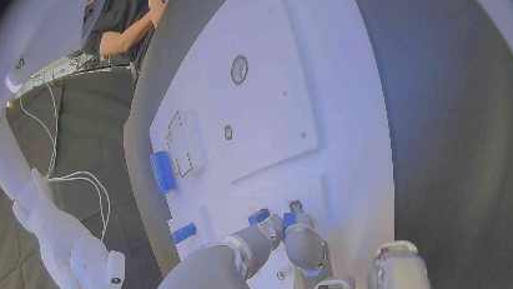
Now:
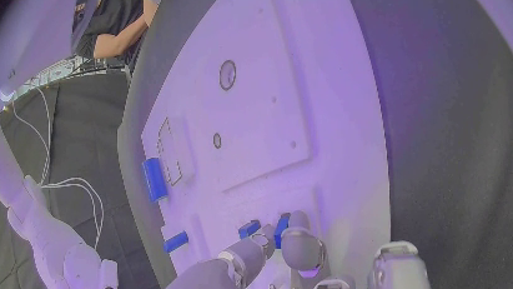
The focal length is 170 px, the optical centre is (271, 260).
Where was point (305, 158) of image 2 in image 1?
[314, 149]
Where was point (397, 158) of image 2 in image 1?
[401, 149]
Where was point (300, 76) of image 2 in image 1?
[309, 72]
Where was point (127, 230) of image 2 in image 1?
[133, 226]
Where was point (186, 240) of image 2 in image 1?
[194, 232]
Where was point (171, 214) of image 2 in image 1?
[179, 207]
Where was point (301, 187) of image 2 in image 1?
[310, 176]
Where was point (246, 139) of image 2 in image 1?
[257, 131]
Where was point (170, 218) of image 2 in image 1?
[177, 210]
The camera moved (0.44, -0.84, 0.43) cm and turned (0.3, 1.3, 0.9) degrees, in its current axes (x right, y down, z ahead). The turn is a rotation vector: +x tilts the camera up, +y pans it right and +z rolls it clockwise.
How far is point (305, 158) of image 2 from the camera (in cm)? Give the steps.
In image 1: (314, 149)
Lens distortion: too large to triangulate
Depth by eye ≈ 11.4 cm
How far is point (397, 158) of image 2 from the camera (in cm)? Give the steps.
In image 1: (401, 149)
Lens distortion: too large to triangulate
Depth by eye ≈ 8.6 cm
